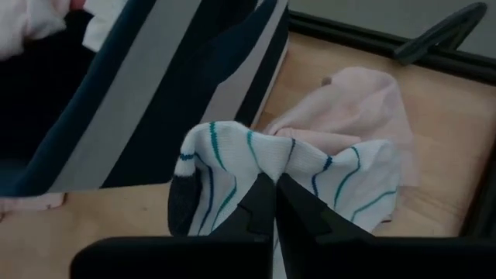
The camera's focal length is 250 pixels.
sideways offset the pink garment @ (350, 113) vs gripper
Answer:
right: 0.100 m
What left/right and up/down correction puts the white garment @ (97, 35) dead ahead of the jaws?
Answer:
left: 0.131 m / up: 0.065 m
How far forward of the tool tip is the pink garment @ (350, 113), along the tool axis?
Answer:
0.174 m
Along the approach direction, how far is the white garment @ (97, 35) past the fingertips?
Answer:
0.117 m
